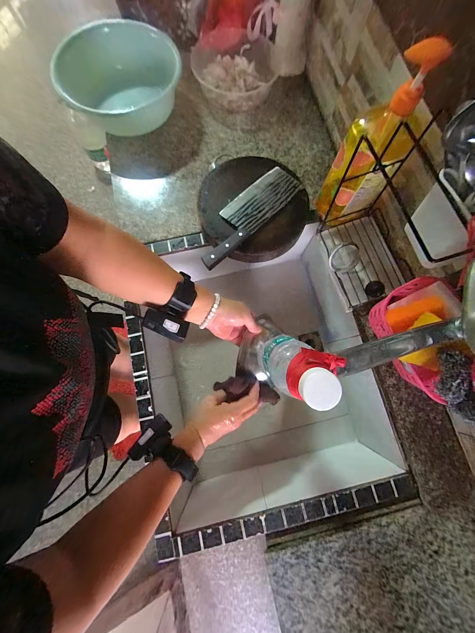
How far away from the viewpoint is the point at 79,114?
1.13 metres

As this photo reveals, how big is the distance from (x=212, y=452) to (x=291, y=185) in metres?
0.72

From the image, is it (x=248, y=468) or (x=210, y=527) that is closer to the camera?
(x=210, y=527)

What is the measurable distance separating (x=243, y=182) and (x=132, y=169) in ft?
1.02

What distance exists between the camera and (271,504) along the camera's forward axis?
0.47 m

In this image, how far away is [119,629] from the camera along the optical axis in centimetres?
83.6

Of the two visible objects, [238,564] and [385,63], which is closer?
[385,63]

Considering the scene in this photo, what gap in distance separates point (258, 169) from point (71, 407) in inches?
22.56

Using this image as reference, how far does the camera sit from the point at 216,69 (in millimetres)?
639

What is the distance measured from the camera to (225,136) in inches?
24.90

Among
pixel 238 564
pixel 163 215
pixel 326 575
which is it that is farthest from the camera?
pixel 238 564

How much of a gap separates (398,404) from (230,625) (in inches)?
53.79

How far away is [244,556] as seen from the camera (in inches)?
41.74

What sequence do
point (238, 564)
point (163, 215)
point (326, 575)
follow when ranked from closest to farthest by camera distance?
point (326, 575) → point (163, 215) → point (238, 564)

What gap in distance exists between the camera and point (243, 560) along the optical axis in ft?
3.48

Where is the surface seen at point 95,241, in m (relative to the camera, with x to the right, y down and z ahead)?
(-0.178, -0.094, 0.292)

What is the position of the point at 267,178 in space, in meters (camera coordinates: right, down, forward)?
(0.070, -0.325, 0.550)

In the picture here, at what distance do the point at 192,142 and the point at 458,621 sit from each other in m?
1.14

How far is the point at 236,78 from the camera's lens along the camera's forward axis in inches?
24.88

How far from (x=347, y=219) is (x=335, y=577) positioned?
70.7 cm

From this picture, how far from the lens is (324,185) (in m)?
0.51

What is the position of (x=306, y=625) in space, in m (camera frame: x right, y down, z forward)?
(0.123, 0.546, 0.412)

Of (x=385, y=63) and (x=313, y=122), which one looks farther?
(x=313, y=122)
